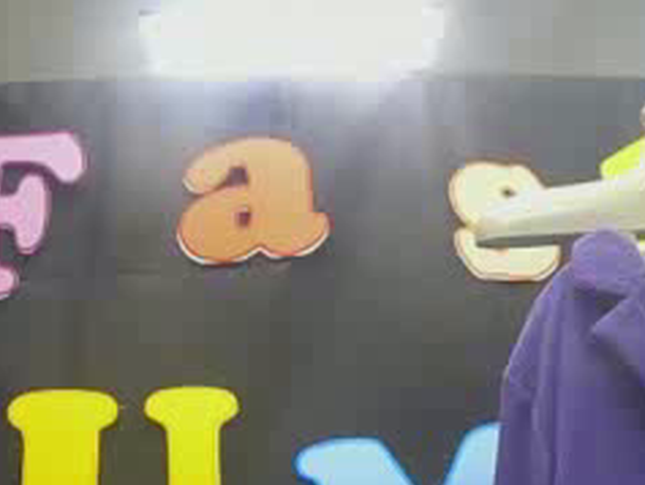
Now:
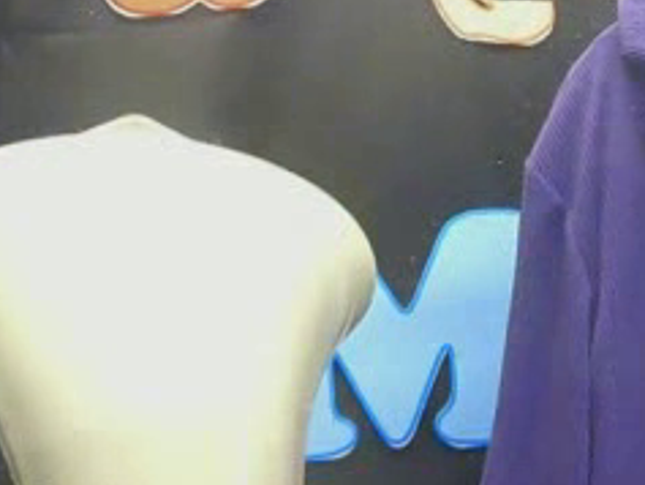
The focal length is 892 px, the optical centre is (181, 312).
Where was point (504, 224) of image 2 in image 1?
[498, 427]
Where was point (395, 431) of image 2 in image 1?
out of view
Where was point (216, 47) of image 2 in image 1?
[273, 290]
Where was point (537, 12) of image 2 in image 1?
[543, 252]
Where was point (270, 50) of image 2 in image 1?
[318, 292]
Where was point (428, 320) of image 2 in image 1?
out of view
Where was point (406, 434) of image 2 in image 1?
out of view
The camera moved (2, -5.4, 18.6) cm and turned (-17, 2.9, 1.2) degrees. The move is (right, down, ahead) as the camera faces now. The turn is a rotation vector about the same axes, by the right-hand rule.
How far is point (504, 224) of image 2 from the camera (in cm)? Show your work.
Same point in image 1: (498, 427)
Lens distortion: too large to triangulate
Depth: about 98.9 cm
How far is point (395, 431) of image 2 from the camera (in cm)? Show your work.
Same point in image 1: out of view, so can't triangulate
Depth: about 97.5 cm
